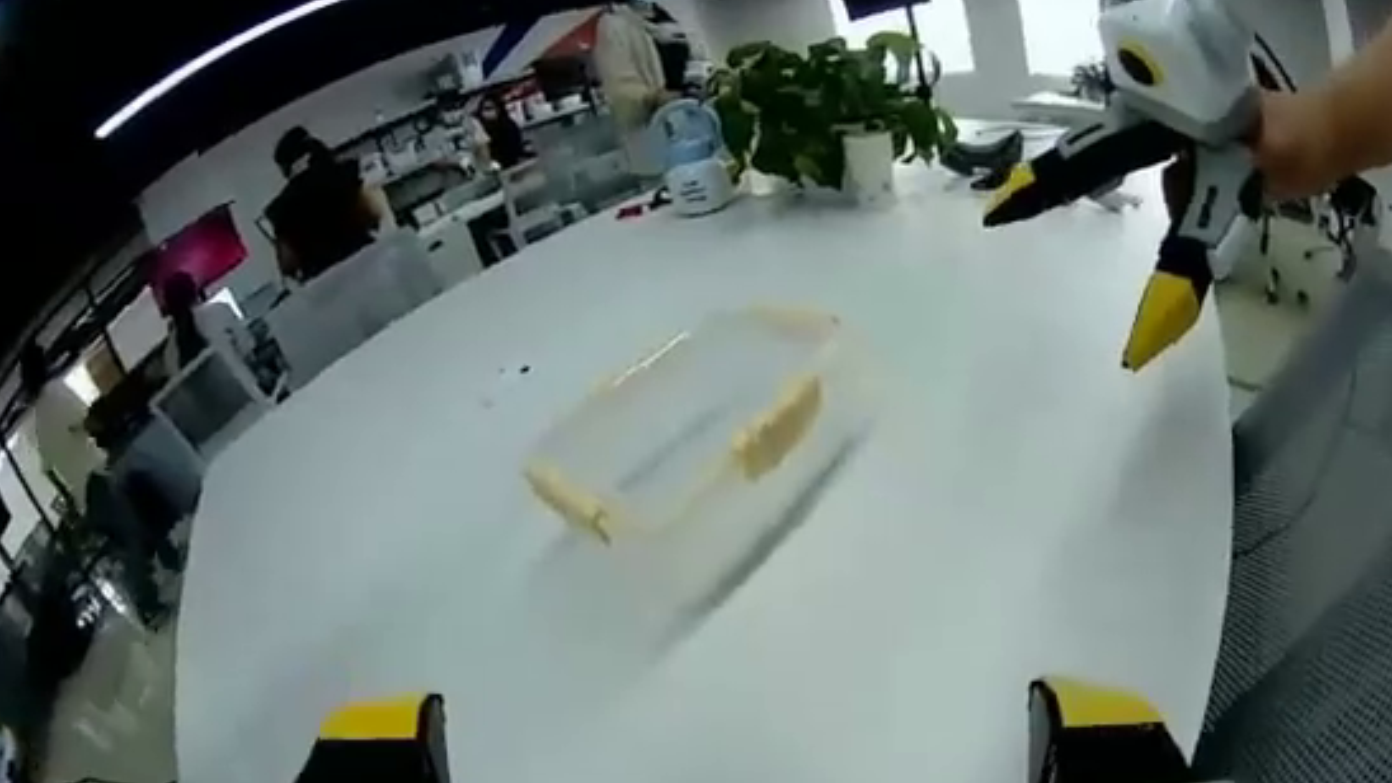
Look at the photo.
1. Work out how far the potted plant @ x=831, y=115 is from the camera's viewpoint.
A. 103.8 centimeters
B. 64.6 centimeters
B.
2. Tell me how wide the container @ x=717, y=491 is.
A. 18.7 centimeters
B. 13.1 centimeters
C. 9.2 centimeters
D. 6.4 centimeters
B.
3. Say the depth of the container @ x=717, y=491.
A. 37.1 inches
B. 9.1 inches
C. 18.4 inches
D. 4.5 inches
B.
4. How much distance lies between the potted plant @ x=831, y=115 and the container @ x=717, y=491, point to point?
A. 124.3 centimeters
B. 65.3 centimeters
B.
